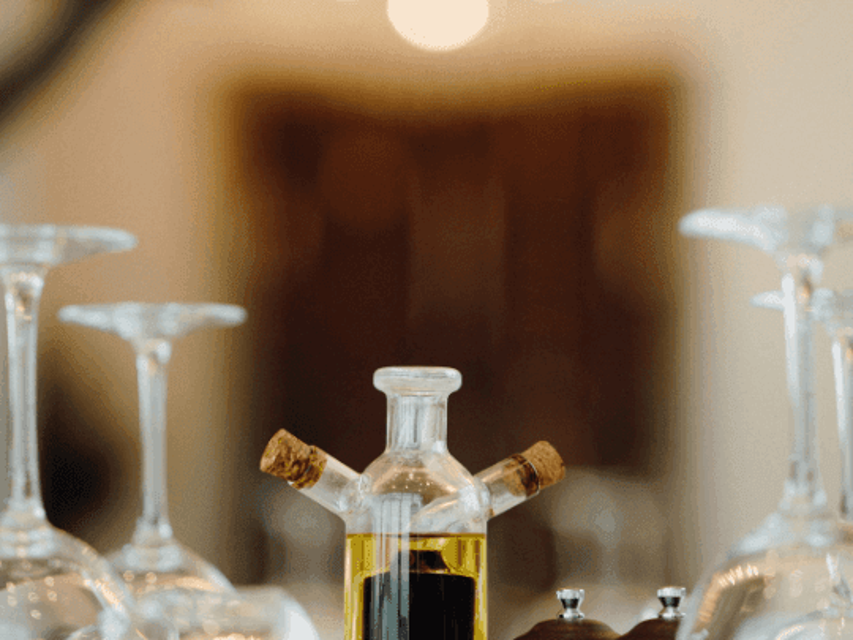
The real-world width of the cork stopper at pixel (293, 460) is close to 16 mm.
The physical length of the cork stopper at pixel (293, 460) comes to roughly 24 mm.
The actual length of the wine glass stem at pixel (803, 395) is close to 88 mm.
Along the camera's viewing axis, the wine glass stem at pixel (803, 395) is 523 mm out.
